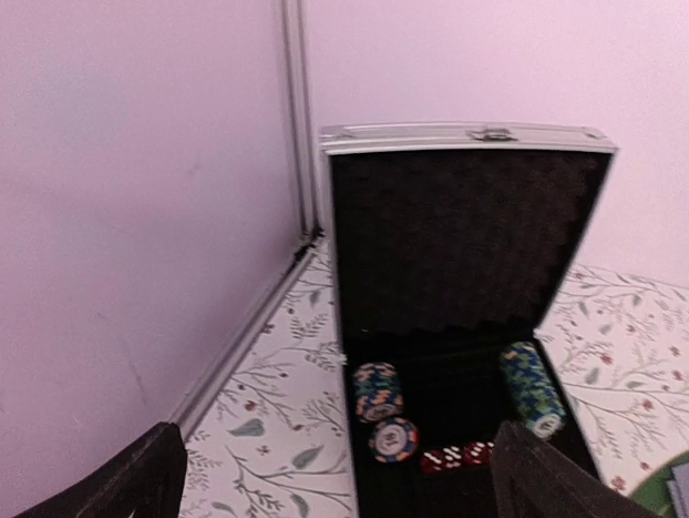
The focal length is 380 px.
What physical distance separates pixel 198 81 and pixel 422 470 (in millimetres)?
398

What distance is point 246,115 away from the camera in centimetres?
40.4

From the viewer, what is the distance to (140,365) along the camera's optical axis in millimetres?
317

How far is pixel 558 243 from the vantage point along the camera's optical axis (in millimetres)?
276

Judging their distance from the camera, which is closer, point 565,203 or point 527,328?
point 565,203

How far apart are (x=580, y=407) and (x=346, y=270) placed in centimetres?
27.4

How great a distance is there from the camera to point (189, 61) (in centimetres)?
29.9

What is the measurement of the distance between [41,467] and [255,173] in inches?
15.44

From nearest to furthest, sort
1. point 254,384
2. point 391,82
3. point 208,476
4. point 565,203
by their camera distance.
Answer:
point 565,203
point 208,476
point 254,384
point 391,82

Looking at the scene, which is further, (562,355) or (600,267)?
(600,267)

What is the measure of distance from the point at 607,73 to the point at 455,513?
0.47 metres

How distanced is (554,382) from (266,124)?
430 mm

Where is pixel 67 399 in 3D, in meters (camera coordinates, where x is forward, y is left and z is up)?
(0.236, 0.226, -0.116)

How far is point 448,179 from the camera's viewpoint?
226 mm

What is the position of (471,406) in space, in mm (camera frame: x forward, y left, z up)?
(310, -115, -133)

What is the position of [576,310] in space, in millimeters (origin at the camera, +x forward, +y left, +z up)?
(408, -290, -64)

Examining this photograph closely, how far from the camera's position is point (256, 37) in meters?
0.38

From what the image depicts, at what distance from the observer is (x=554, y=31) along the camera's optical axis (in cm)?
32.7

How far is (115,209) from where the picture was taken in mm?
265

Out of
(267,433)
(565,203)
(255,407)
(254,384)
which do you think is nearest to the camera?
(565,203)

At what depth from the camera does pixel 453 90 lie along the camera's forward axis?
0.41 m

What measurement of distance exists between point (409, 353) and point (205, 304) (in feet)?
0.75

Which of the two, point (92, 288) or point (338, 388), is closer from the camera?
point (92, 288)
